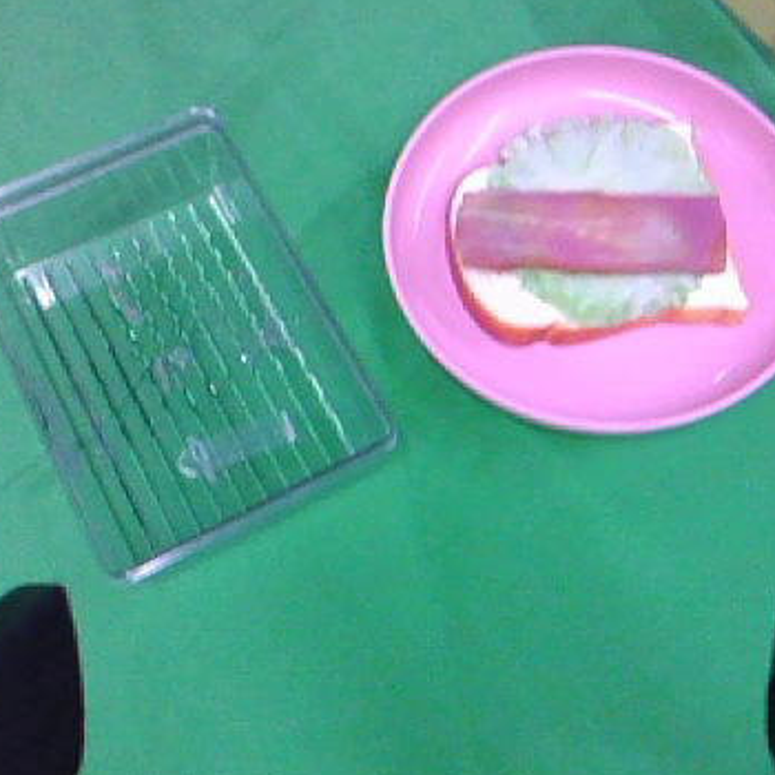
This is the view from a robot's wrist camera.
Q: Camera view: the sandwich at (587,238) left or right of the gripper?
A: Right
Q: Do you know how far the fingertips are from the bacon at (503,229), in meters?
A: About 0.414 m
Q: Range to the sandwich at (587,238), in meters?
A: About 0.518 m
